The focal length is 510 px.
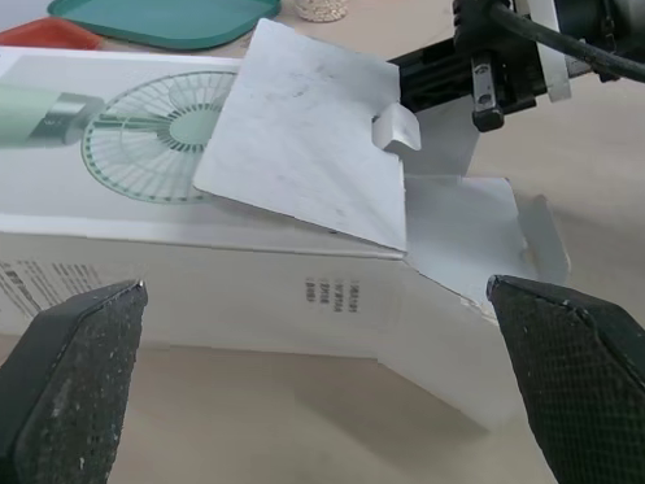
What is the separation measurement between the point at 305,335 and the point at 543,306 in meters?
0.154

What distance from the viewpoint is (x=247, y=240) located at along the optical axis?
0.186 m

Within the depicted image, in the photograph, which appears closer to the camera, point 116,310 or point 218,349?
point 116,310

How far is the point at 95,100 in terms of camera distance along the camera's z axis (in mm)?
255

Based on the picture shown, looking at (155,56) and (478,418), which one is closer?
(478,418)

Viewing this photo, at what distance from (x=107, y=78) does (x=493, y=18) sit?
194 millimetres

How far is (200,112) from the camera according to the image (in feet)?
0.819

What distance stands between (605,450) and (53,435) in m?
0.071

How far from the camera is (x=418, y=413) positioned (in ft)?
0.730

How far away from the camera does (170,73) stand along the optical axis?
0.900ft

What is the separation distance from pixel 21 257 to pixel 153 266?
2.23 inches

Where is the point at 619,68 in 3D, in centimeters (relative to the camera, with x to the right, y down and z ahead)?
(10.7, -6.2, 18.9)

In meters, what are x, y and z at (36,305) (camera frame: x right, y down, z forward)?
(-0.132, 0.029, 0.226)

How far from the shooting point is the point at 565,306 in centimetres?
7.9

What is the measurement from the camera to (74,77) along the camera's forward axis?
0.886 ft

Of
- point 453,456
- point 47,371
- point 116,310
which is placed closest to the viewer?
point 47,371

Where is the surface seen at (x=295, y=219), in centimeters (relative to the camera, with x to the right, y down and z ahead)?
(-1.0, -0.8, 19.2)

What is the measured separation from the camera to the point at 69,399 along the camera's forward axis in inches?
2.50

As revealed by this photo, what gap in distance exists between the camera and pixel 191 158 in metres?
0.223

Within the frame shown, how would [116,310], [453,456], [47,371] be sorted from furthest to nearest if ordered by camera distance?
1. [453,456]
2. [116,310]
3. [47,371]

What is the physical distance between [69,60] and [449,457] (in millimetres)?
284

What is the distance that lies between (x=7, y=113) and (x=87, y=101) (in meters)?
0.040
